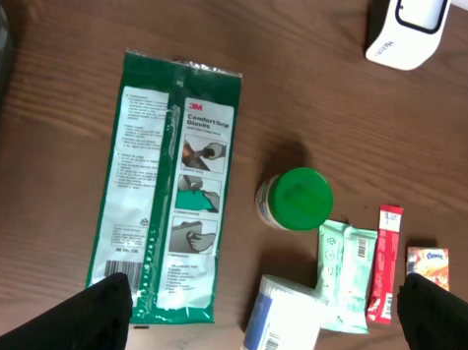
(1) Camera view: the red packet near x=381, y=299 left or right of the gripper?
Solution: right
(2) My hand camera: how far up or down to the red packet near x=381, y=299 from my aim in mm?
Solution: 258 down
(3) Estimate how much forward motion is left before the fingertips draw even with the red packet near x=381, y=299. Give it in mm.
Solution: 236
